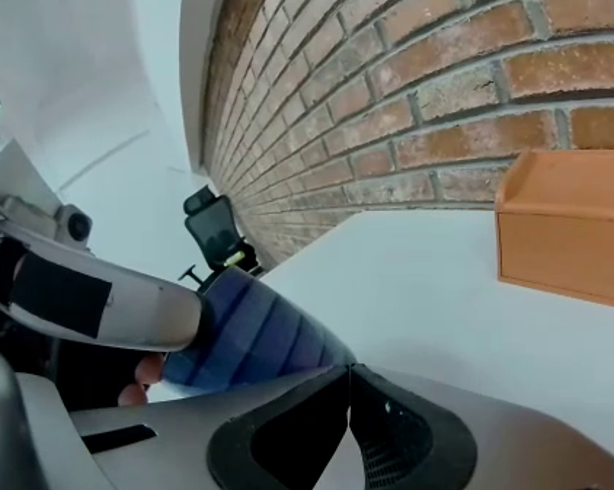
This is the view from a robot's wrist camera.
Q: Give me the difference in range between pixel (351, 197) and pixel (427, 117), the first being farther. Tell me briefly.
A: 24.2 cm, approximately.
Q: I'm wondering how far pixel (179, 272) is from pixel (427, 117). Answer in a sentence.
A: The distance is about 281.9 cm.
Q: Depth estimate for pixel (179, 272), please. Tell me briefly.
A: Estimated at 247.2 cm.
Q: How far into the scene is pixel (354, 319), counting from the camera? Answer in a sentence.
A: That's 19.3 cm.
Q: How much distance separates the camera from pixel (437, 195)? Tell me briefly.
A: Roughly 29.4 cm.
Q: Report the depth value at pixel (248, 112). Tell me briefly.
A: Looks like 70.3 cm.
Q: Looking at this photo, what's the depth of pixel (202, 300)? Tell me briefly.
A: Around 8.6 cm.
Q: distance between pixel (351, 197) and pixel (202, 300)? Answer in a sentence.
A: It comes to 44.3 cm.
